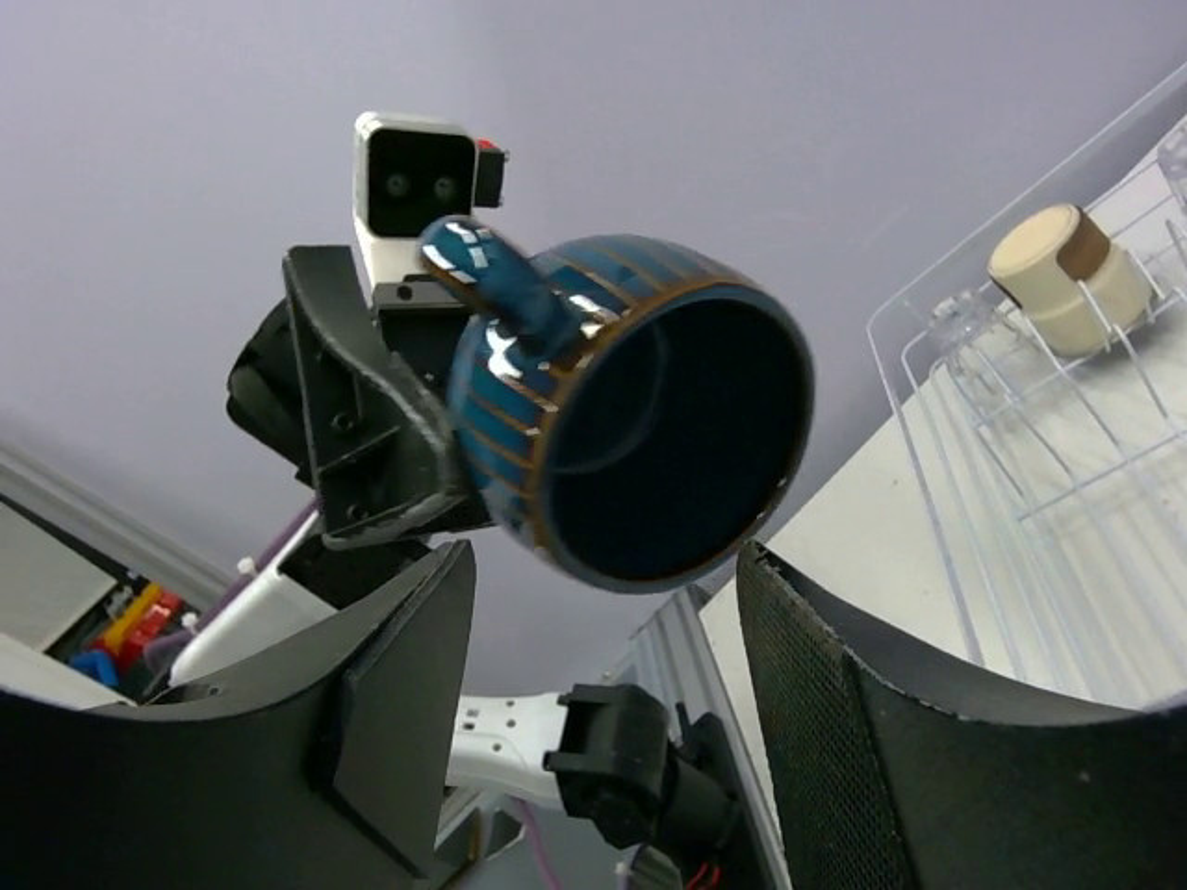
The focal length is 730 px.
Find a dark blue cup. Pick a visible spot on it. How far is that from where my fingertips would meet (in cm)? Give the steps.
Where the fingertips would meet: pixel (601, 544), depth ≈ 14.9 cm
Dark blue cup: pixel (633, 379), depth ≈ 19.9 cm
Forward = object depth - fingertip depth = 19.9 - 14.9 = 5.0 cm
Right of the fingertips ≈ 0.8 cm
Down from the fingertips ≈ -3.9 cm
Distance = sqrt(forward^2 + right^2 + down^2) = sqrt(5.0^2 + 0.8^2 + (-3.9)^2) = 6.4 cm
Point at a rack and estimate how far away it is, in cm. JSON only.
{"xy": [1048, 458], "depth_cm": 51.0}
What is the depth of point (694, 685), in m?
0.66
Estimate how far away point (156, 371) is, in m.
0.67
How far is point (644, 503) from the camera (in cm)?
19.2
